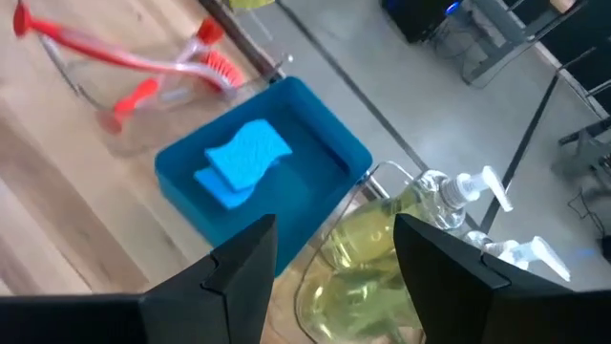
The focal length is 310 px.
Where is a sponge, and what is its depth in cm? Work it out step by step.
Position in the image: (241, 159)
Opposite edges: (234, 137), (264, 173)
Size in pixels = √((264 − 234)² + (173 − 137)²) = 47 px
Real size ≈ 6.3 cm
Distance from the camera = focal length × real size ÷ size in pixels = 310 × 6.3 ÷ 47 = 41.6 cm
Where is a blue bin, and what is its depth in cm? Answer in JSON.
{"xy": [304, 185], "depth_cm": 47.5}
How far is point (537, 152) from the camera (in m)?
2.736
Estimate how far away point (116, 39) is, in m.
0.435
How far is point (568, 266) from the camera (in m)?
2.204
